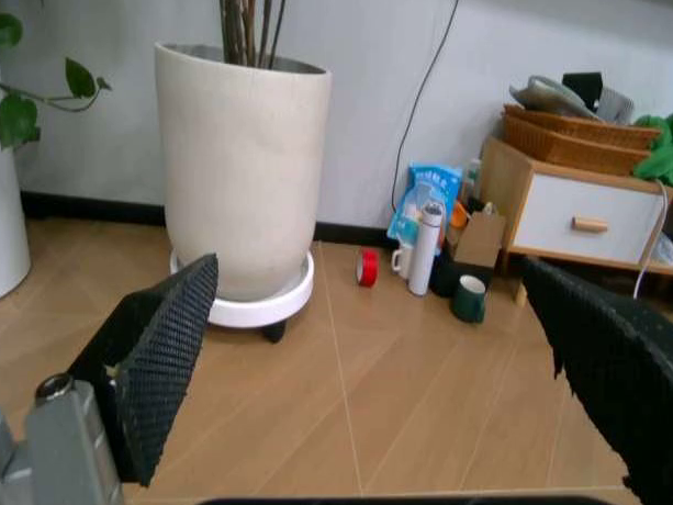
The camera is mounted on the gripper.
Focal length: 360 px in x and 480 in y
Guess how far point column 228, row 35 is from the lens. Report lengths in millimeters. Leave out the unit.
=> 790
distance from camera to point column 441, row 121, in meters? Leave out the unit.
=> 1.316
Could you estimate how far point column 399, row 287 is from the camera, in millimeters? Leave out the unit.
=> 1236
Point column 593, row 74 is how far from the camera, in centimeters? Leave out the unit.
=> 108.7
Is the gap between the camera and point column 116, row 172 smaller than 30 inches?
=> No.
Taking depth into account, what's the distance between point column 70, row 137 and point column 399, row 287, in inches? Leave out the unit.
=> 46.0
